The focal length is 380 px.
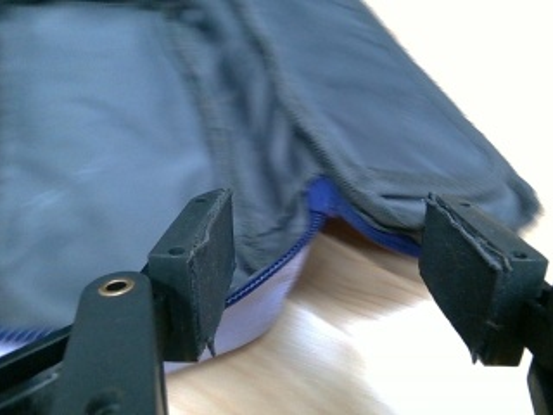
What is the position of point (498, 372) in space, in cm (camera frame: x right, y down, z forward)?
(7.7, 5.7, 12.5)

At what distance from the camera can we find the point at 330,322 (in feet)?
0.44

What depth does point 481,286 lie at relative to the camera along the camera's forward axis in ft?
0.23

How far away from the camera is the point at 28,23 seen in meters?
0.23

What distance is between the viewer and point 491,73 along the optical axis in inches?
8.45

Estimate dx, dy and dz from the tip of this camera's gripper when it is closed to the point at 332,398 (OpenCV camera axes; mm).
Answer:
(3, 55, 9)

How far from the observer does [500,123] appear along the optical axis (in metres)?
0.19

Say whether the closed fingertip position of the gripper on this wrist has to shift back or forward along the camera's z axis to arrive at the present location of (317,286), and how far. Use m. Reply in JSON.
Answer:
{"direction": "forward", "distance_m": 0.029}

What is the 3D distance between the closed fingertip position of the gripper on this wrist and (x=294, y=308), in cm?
4.0

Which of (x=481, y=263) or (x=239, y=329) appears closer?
(x=481, y=263)

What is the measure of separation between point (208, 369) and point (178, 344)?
0.06 metres

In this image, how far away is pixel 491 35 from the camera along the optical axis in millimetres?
236

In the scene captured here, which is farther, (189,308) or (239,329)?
(239,329)

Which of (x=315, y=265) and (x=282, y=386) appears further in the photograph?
(x=315, y=265)

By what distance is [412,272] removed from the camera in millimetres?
145

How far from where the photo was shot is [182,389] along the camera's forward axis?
12.2 cm

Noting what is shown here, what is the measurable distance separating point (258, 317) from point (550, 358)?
0.274 feet

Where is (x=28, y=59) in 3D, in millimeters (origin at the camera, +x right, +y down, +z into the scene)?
(-135, -81, 212)

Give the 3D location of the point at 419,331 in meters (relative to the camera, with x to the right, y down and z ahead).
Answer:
(0.051, 0.044, 0.132)

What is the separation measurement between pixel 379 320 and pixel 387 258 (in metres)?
0.03

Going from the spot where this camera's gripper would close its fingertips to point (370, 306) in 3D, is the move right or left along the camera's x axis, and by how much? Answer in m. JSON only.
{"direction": "right", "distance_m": 0.020}

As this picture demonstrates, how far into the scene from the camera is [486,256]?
0.07m

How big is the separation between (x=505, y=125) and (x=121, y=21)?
0.746ft

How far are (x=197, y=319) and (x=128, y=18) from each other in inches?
8.68

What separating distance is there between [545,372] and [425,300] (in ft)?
0.25

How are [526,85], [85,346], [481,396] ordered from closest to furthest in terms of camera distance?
[85,346], [481,396], [526,85]

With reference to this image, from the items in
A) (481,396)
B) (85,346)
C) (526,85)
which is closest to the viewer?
(85,346)
